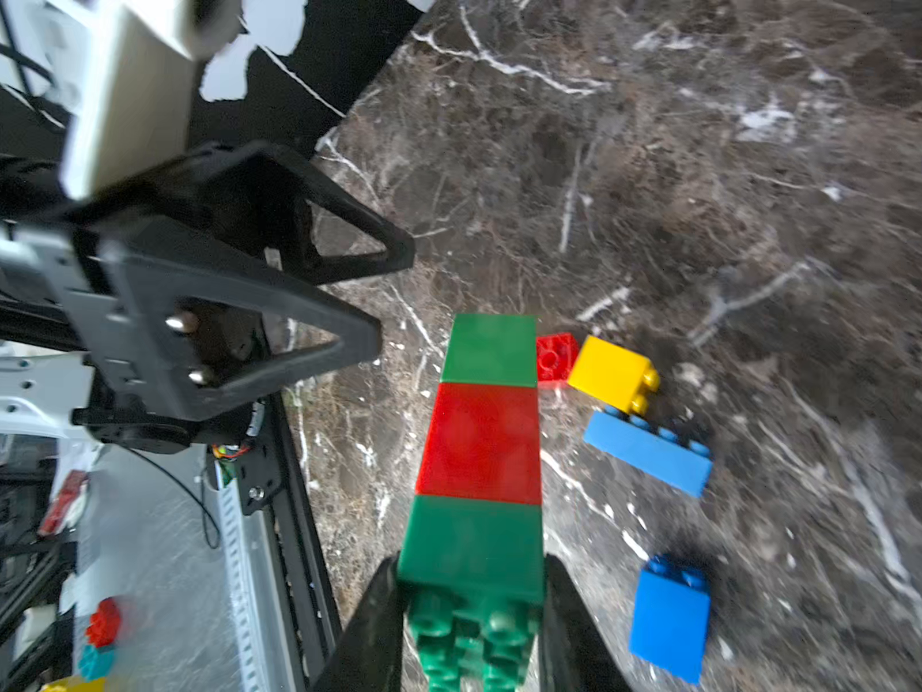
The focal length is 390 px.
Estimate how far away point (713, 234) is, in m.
0.249
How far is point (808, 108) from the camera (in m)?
0.238
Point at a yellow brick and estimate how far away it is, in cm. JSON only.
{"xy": [616, 376], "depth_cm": 23.0}
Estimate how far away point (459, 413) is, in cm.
11.7
